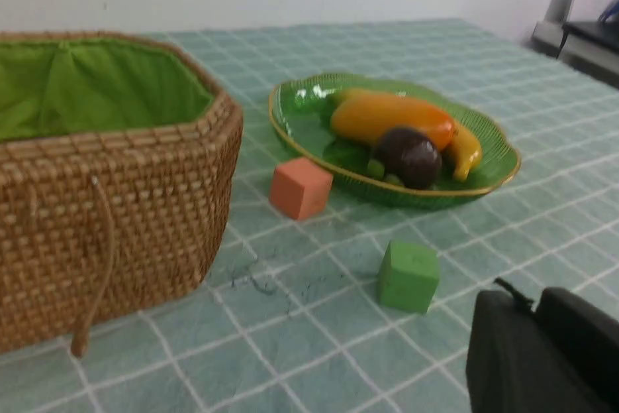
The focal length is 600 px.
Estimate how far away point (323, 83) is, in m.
0.645
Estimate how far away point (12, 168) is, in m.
0.273
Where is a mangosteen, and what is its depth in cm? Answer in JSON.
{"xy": [405, 163], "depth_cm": 50.8}
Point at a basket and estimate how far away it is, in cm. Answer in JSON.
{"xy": [40, 235], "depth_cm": 29.7}
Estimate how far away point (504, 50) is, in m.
0.976
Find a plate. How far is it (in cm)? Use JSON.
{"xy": [299, 107], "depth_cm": 61.6}
